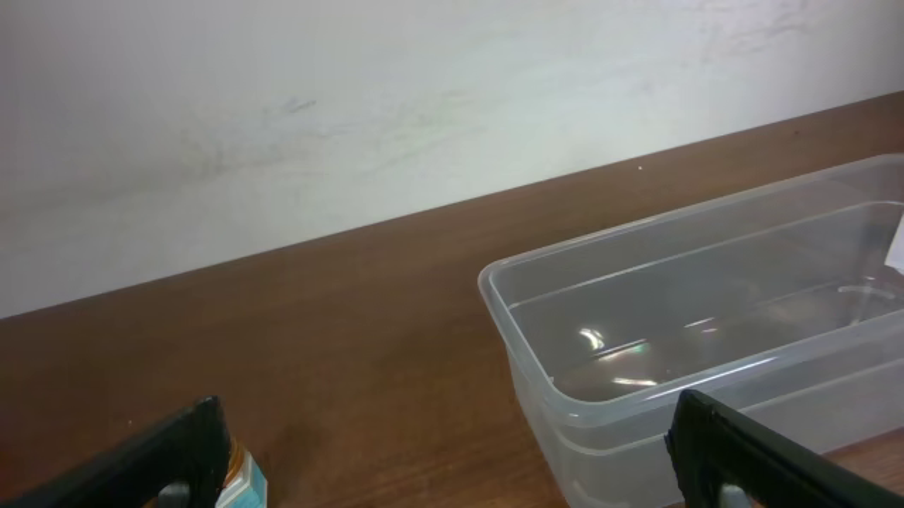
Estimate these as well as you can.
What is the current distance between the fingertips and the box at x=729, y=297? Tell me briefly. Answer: Straight-line range from the fingertips to the box: 12.8 inches.
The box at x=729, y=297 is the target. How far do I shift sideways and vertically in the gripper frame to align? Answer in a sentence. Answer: To center the box at x=729, y=297 on the tool axis, the gripper moves 8.2 inches to the right and 4.2 inches down.
